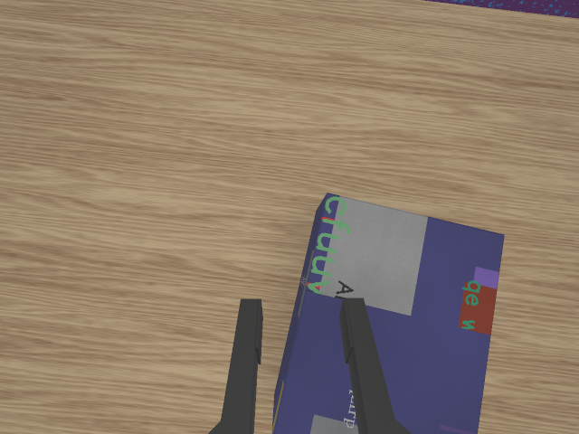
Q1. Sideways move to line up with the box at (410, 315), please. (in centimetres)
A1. Right: 5.2 cm

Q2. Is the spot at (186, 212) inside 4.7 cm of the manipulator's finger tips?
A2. No

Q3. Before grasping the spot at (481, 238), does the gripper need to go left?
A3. No

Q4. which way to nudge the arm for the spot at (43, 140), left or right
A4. Left

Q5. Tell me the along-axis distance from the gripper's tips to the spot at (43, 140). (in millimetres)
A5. Approximately 121 mm

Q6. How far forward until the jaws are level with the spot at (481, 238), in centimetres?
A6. Approximately 3.2 cm

